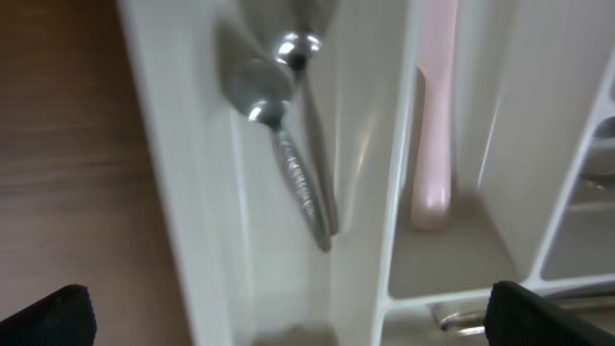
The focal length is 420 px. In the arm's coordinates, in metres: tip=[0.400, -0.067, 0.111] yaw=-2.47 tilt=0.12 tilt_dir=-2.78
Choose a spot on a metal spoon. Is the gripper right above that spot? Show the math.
Metal spoon: pixel (259, 89)
Where the gripper would land: (264, 121)
Offset right in the picture ≈ -0.002 m
Offset up in the picture ≈ 0.015 m
Picture right, in the arm's axes = (cos(yaw), sin(yaw)) = (cos(-2.47), sin(-2.47)) = (-0.783, -0.622)
Picture up, in the arm's axes = (-sin(yaw), cos(yaw)) = (0.622, -0.783)
Move = offset right · picture right + offset up · picture up = -0.002 · (-0.783, -0.622) + 0.015 · (0.622, -0.783) = (0.011, -0.011) m
New position = tip + move = (0.400, -0.067) + (0.011, -0.011) = (0.411, -0.078) m
Distance to move = √(0.011² + (-0.011)²) = 0.016 m
Lined up (within 0.02 m)? 0.016 < 0.02, so yes
